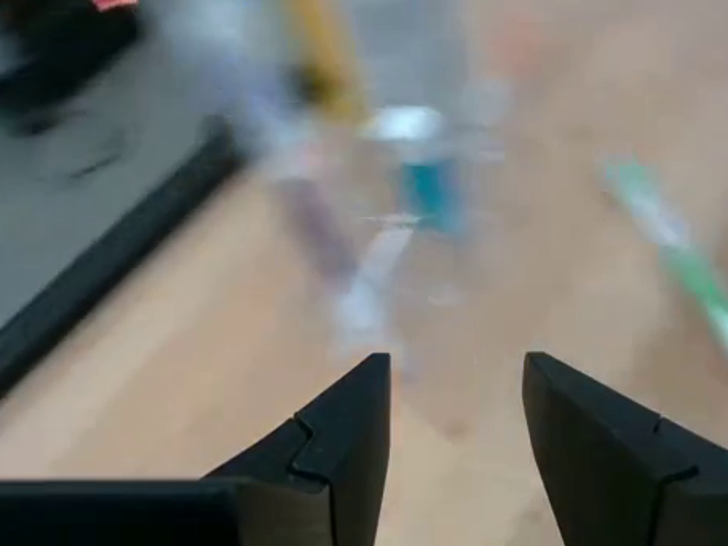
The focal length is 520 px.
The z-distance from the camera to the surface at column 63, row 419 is 34 centimeters.
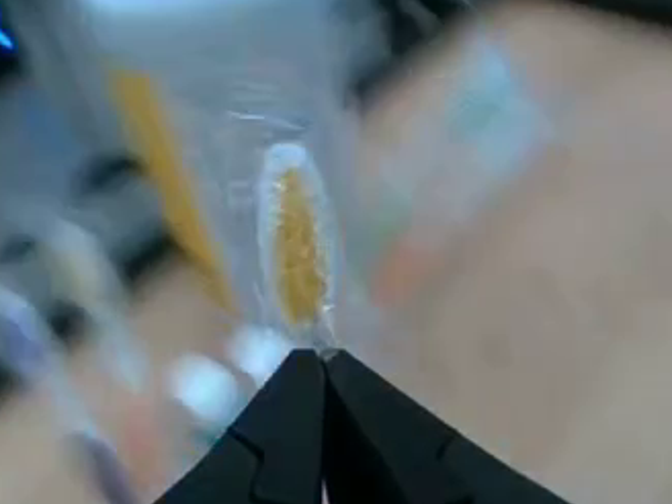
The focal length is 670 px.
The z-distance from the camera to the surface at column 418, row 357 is 37 centimeters.
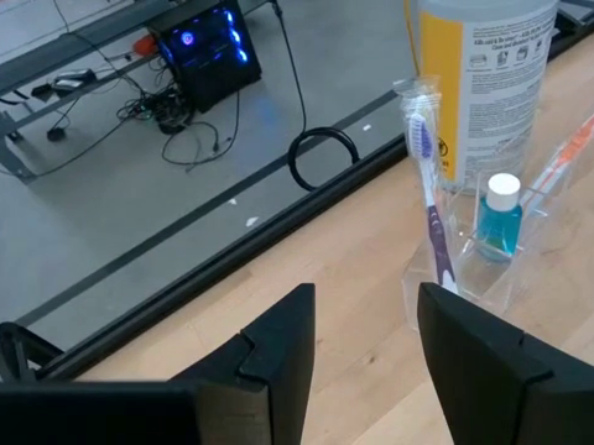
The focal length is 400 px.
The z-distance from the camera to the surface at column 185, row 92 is 236 centimeters.
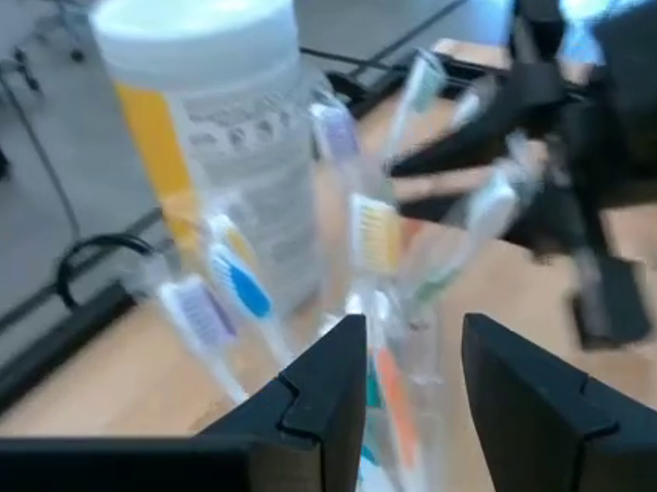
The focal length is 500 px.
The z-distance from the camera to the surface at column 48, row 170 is 221 centimeters.
